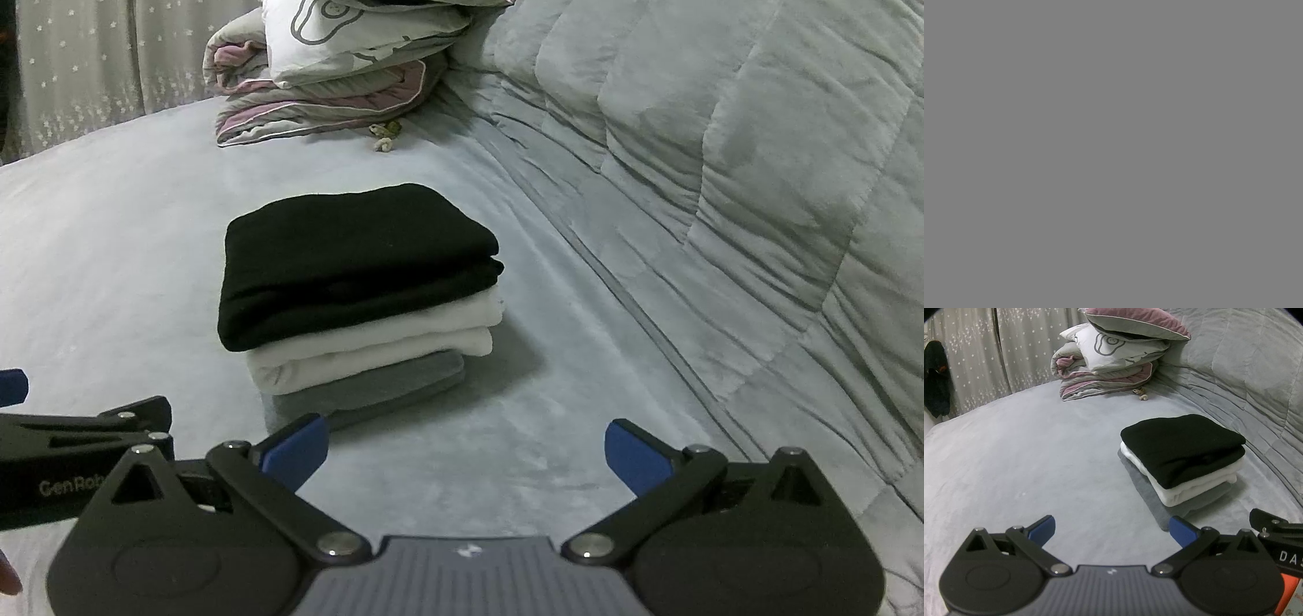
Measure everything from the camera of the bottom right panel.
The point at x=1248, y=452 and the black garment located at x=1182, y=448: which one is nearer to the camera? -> the black garment located at x=1182, y=448
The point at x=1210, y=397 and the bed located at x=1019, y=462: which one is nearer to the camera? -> the bed located at x=1019, y=462
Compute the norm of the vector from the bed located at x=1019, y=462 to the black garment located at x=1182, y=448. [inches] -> 14.8 inches
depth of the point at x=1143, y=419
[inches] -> 20.0 inches
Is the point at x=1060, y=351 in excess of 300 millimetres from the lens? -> yes
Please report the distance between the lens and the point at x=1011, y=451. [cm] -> 45.0 centimetres
